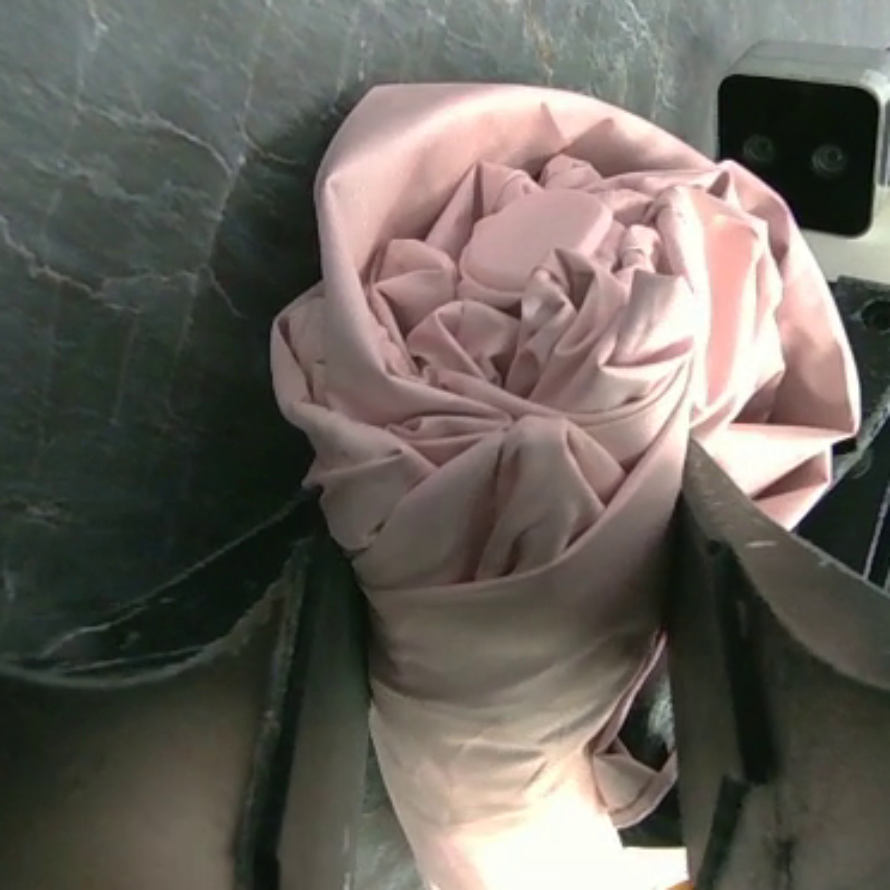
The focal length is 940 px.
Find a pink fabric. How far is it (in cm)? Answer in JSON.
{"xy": [556, 297], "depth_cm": 11.9}
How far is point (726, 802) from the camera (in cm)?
9.5
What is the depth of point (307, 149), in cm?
12.3
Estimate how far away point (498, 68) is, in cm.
16.1
